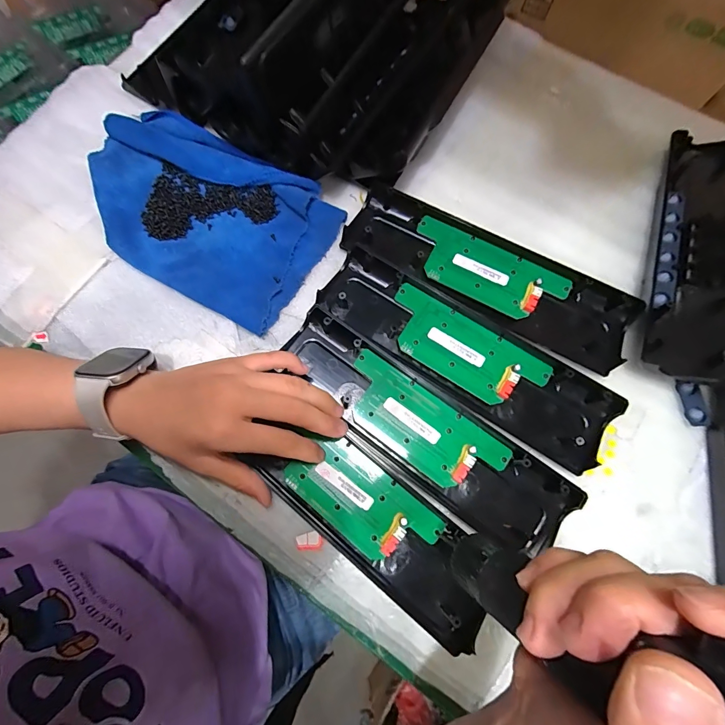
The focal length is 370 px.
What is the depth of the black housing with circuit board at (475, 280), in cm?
31.7
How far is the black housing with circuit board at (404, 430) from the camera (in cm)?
29.0
